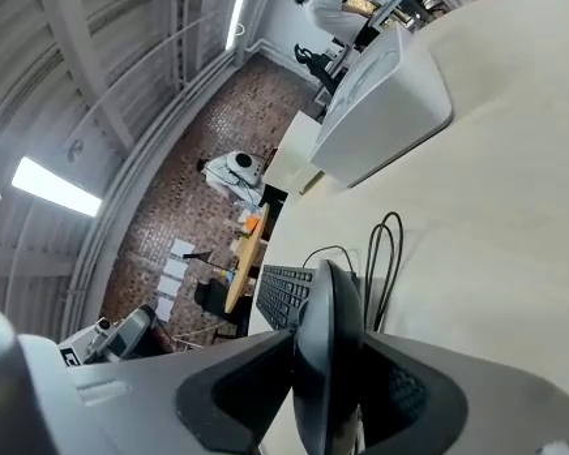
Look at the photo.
(1) Distance of the spot at pixel 163,250 from the lens (meters)?
Solution: 2.659 metres.
(2) Give the depth of the mouse at 326,356 relative to the camera. (in meters)
Solution: 0.068 metres.
(3) Less than 0.8 metres from the camera: is that where the keyboard at 285,293 is?
Solution: Yes.
